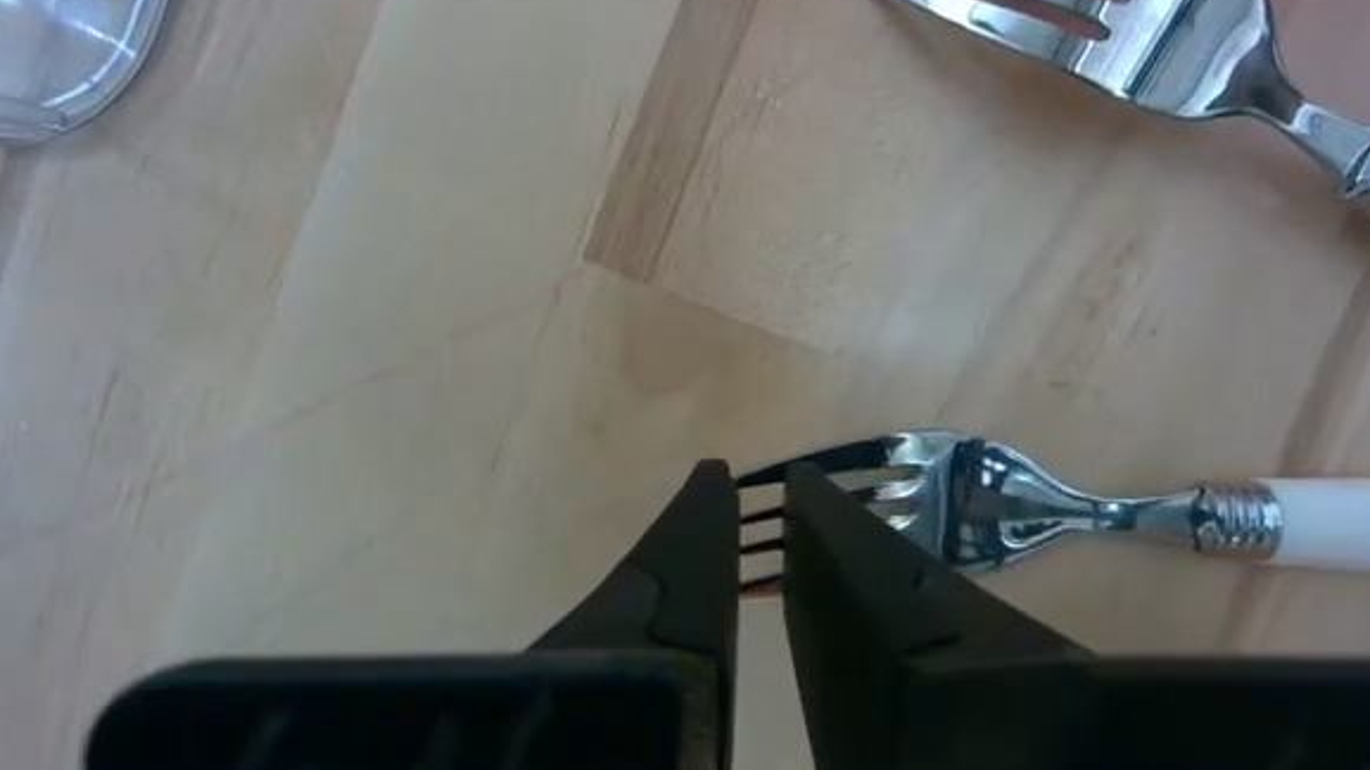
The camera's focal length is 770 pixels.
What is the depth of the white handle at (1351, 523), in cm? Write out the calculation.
Real size ≈ 1.3 cm
Endpoints: (1351, 481), (1351, 569)
Size in pixels = 569 - 481 = 88 px
Distance = focal length × real size / size in pixels = 770 × 1.3 / 88 = 11.4 cm
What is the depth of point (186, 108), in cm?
11.8
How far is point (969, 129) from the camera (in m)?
0.116
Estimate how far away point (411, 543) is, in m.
0.124
